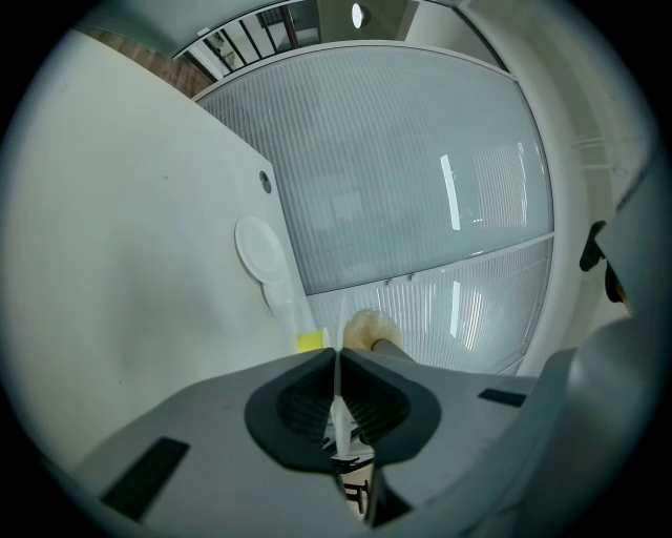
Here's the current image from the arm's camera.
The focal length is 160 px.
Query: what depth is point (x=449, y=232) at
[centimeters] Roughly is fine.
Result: 55 cm
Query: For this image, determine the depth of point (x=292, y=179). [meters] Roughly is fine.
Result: 0.52 m
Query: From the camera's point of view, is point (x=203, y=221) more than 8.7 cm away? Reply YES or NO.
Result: YES
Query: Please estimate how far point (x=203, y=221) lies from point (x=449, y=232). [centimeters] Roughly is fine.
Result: 75 cm
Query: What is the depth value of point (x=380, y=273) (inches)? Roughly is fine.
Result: 24 in
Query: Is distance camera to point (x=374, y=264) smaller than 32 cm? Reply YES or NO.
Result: NO
